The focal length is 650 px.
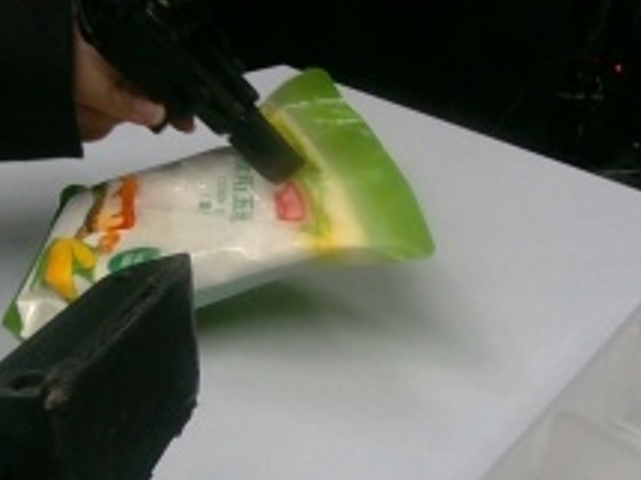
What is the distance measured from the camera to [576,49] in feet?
5.908

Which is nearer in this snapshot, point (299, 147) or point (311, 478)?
point (311, 478)

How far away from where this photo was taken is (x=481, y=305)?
377mm

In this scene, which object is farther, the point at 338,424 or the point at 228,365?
the point at 228,365

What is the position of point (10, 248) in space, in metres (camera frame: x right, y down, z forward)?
(-0.196, 0.006, 0.436)

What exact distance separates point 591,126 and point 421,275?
72.85 inches

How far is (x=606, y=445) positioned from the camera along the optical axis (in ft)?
0.672

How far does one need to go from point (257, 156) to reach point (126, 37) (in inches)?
3.43

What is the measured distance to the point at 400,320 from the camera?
36.7 centimetres

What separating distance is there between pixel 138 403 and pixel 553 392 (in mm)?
277

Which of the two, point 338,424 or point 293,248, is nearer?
point 338,424

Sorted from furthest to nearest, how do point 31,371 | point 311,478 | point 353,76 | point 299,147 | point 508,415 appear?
1. point 353,76
2. point 299,147
3. point 508,415
4. point 311,478
5. point 31,371

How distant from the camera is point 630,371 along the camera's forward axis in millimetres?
272

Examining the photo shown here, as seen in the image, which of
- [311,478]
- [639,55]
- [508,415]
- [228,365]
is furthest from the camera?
[639,55]

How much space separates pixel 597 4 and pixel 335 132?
1.832 m

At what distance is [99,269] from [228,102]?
0.357 ft

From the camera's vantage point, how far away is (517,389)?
31.4 cm

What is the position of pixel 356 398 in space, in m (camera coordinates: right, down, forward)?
(0.018, 0.077, 0.312)

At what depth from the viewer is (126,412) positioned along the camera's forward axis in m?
0.076

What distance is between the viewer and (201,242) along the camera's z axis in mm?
348

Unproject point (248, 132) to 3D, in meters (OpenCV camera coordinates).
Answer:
(-0.037, -0.058, 0.359)

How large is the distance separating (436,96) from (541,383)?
164.7 cm

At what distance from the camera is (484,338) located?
350 millimetres
